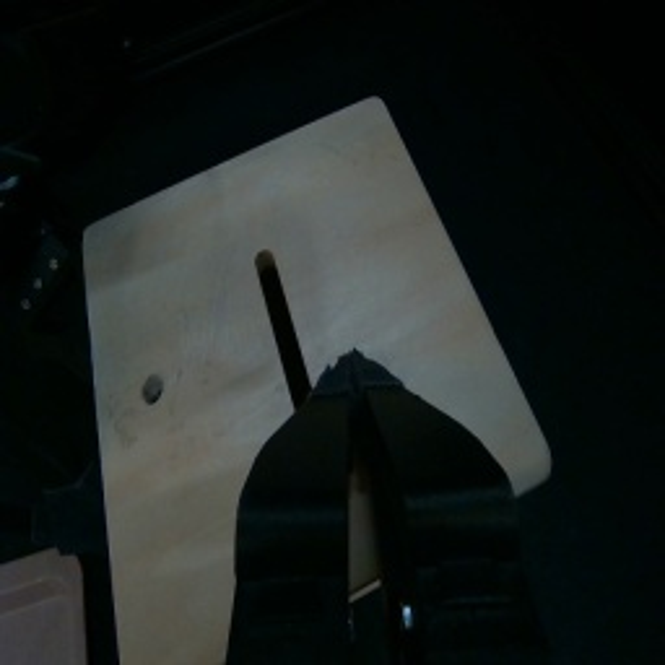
Could you work out the distance between the surface at 146,359 and the surface at 320,76?
A: 0.283 m
B: 0.197 m
Answer:
A
closest to cam between the surface at 302,549 and the surface at 146,359?
A: the surface at 302,549
B: the surface at 146,359
Answer:
A
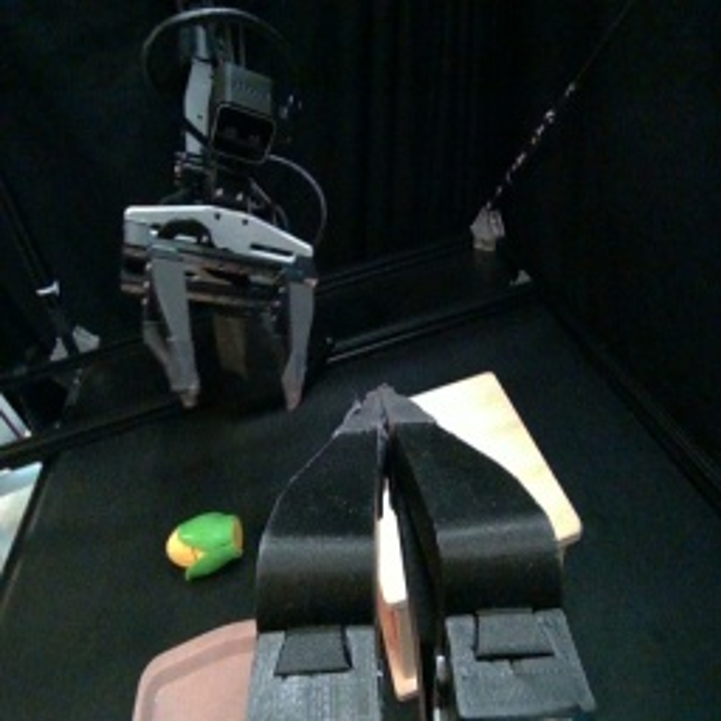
Could you work out the distance between the surface at 373,674 and the surface at 651,69?
A: 1.171 m
B: 0.263 m
C: 0.554 m
D: 2.471 m
Answer:
C
closest to cam between the surface at 632,618 and the surface at 632,437?
A: the surface at 632,437
B: the surface at 632,618
Answer:
B
